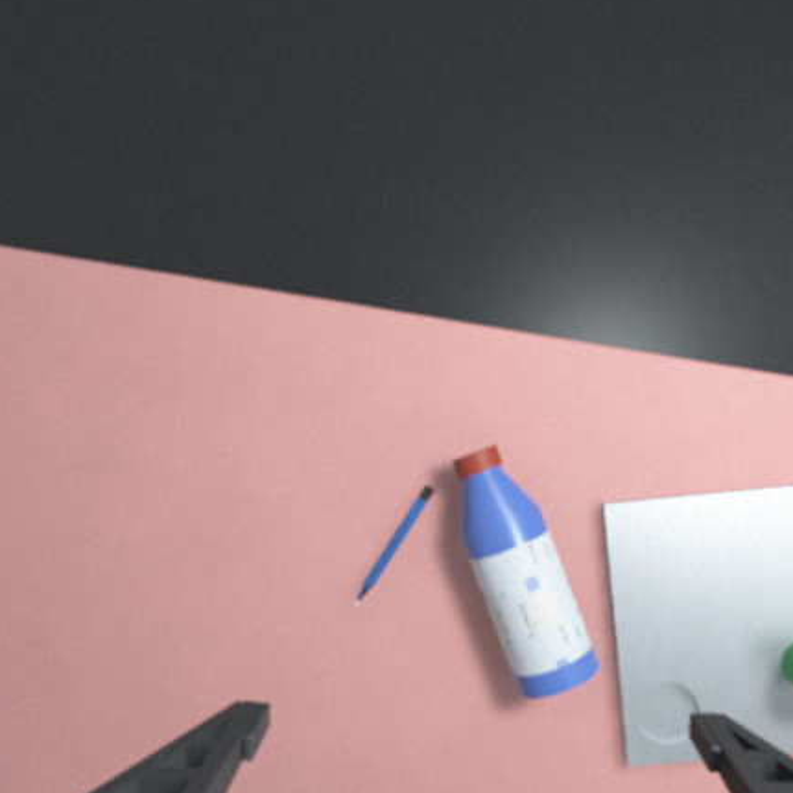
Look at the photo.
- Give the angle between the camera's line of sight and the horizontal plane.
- ~82 deg
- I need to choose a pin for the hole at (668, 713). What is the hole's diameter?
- ~4.1 cm
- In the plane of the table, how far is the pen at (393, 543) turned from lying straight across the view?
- ~57 deg
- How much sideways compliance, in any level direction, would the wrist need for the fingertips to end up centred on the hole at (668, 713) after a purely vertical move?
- ~17.2 cm
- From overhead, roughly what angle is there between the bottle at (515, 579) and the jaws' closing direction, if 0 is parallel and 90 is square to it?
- ~68 deg
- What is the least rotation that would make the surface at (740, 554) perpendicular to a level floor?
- ~90 deg
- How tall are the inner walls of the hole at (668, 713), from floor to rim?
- ~0.8 cm
